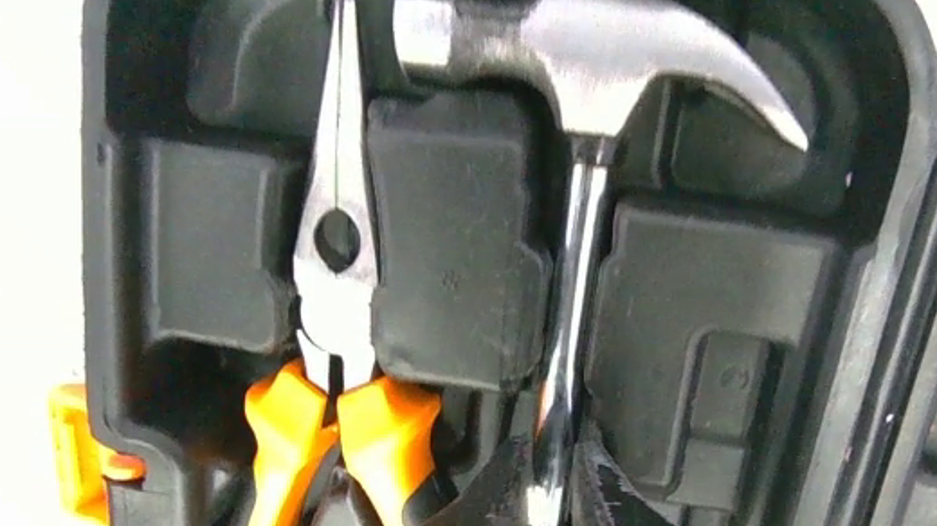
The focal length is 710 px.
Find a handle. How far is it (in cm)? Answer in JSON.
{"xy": [388, 417], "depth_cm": 14.3}
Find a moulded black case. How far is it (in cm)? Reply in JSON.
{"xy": [199, 116], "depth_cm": 14.0}
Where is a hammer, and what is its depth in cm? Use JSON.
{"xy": [588, 42], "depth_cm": 11.6}
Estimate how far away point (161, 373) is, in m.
0.146
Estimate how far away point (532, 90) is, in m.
0.126
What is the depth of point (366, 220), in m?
0.134
